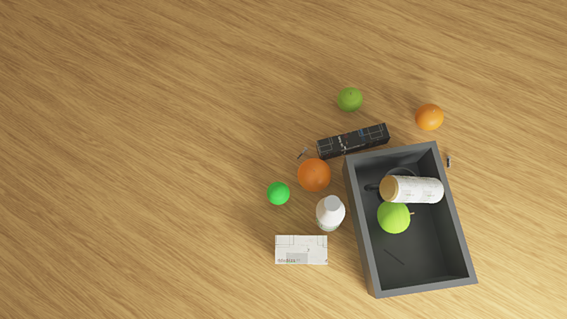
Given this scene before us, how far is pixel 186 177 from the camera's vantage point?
36.17 inches

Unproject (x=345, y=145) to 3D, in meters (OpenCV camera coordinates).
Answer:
(0.153, -0.035, 0.854)

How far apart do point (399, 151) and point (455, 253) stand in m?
0.241

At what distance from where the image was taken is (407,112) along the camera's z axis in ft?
3.003

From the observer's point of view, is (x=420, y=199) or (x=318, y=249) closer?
(x=420, y=199)

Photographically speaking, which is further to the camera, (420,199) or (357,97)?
(357,97)

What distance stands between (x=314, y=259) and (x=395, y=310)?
0.716 feet

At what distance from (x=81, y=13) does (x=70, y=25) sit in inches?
2.04

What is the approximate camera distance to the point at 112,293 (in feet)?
2.789

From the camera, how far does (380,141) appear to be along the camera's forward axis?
861 mm

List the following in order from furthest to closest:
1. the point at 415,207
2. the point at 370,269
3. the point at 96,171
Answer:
the point at 96,171 > the point at 415,207 > the point at 370,269

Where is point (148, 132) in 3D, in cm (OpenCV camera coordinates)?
(-37.6, -7.5, 96.7)

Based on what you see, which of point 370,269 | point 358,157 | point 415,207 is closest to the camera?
point 370,269

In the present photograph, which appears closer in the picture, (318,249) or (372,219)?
(318,249)

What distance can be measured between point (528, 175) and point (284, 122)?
2.011 ft

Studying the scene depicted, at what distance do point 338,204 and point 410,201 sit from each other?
0.562 feet

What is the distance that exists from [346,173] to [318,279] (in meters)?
0.258

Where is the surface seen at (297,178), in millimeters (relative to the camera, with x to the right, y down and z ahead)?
(35, 49, 891)

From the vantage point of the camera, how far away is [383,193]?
697mm

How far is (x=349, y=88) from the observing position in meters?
0.887

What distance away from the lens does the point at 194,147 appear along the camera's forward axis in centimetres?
94.2

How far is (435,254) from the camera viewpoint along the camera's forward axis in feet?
2.645

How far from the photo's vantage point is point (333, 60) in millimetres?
979
